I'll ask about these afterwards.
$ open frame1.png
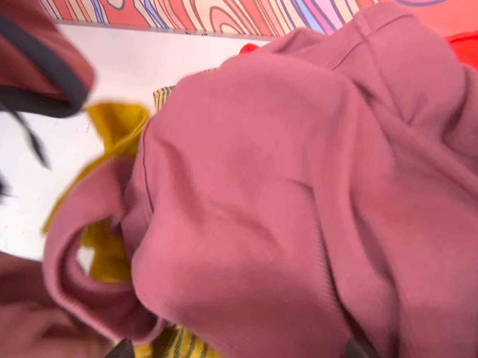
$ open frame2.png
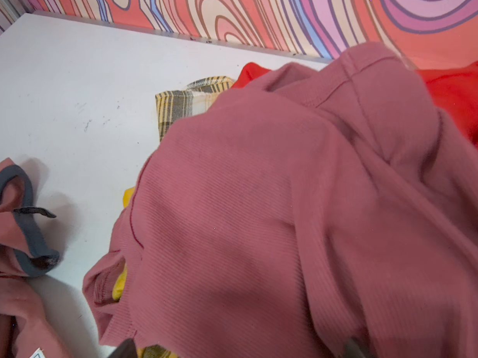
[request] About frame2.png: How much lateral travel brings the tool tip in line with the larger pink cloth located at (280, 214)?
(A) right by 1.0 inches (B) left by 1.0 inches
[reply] (A) right by 1.0 inches
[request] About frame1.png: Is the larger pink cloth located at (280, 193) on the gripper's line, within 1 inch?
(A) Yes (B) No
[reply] (B) No
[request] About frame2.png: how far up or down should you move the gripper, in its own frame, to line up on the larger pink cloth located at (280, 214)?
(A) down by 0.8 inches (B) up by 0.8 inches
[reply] (B) up by 0.8 inches
